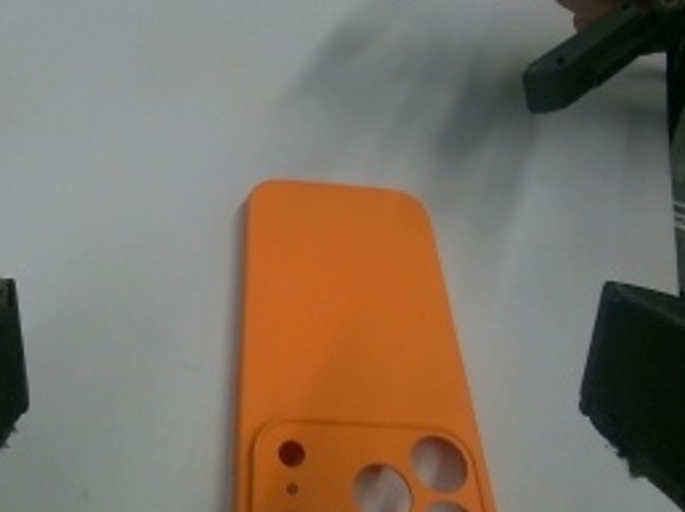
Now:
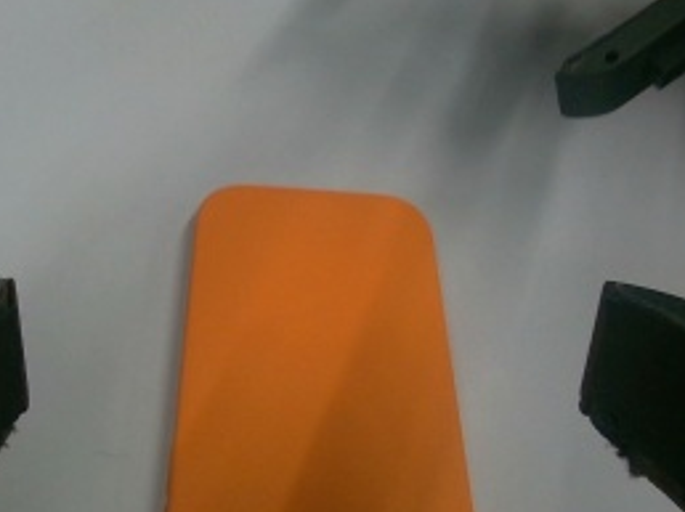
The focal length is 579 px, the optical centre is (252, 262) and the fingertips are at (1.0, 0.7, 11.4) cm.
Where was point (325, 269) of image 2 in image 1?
[350, 241]
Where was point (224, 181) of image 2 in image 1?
[267, 176]
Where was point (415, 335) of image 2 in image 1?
[422, 291]
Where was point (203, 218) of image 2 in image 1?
[252, 204]
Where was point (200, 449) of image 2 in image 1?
[262, 368]
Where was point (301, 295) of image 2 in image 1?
[332, 260]
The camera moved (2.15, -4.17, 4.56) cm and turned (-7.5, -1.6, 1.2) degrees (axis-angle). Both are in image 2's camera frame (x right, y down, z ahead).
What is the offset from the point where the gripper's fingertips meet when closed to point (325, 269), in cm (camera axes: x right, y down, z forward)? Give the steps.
Same point in image 1: (350, 241)
Lens distortion: small
With the camera's turn undone = (350, 241) rotated by (7.5, 1.6, -1.2) degrees = (367, 162)
Shift in y = 162 − 269 = -107 px
Pixels from centre = 162 − 262 = -100 px
Depth = (focal length × move down − pixels from centre × move ahead) ÷ shift = (579 × (-4.17) − (-100) × 4.56) ÷ (-107) = (-2414.43 − (-456)) ÷ (-107) = -1958.43 ÷ (-107) = 18.3 cm
Right of the camera = (x − centre x) × depth ÷ focal length = (325 − 252) × 18.3 ÷ 579 = 2.3 cm
Down from the camera = (y − centre y) × depth ÷ focal length = (269 − 262) × 18.3 ÷ 579 = 0.2 cm
From the fingertips = (right, down, depth) − fingertips = (2.3, 0.2, 18.3) − (1.0, 0.7, 11.4) = (1.3, -0.5, 6.9) cm
Would the fingertips close on that exact spot? no
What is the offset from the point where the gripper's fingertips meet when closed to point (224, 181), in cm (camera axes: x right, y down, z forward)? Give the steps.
Same point in image 1: (267, 176)
Lens distortion: small
With the camera's turn undone = (267, 176) rotated by (7.5, 1.6, -1.2) degrees = (281, 96)
Shift in y = 96 − 181 = -85 px
Pixels from centre = 96 − 262 = -166 px
Depth = (focal length × move down − pixels from centre × move ahead) ÷ shift = (579 × (-4.17) − (-166) × 4.56) ÷ (-85) = (-2414.43 − (-756.96)) ÷ (-85) = -1657.47 ÷ (-85) = 19.5 cm
Right of the camera = (x − centre x) × depth ÷ focal length = (224 − 252) × 19.5 ÷ 579 = -0.9 cm
Down from the camera = (y − centre y) × depth ÷ focal length = (181 − 262) × 19.5 ÷ 579 = -2.7 cm
From the fingertips = (right, down, depth) − fingertips = (-0.9, -2.7, 19.5) − (1.0, 0.7, 11.4) = (-1.9, -3.4, 8.1) cm
Would the fingertips close on that exact spot? no
